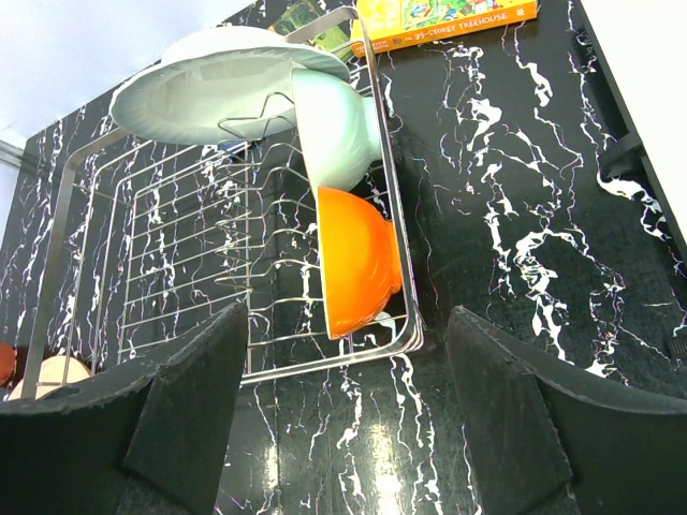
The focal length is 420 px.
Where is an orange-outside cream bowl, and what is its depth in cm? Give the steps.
Pixel: (359, 247)
Edges: (354, 196), (365, 324)
Span in pixels = sqrt((365 - 354)^2 + (324 - 196)^2) = 128 px
Physical span ≈ 9.3 cm
Distance from the camera = focal length * physical span / span in pixels = 420 * 9.3 / 128 = 30.5 cm
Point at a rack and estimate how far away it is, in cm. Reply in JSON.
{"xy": [232, 238], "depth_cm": 50.1}
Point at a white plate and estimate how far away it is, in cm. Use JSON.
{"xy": [218, 74], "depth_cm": 36.0}
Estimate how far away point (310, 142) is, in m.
0.307
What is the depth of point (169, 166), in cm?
60.3
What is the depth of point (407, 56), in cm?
46.7
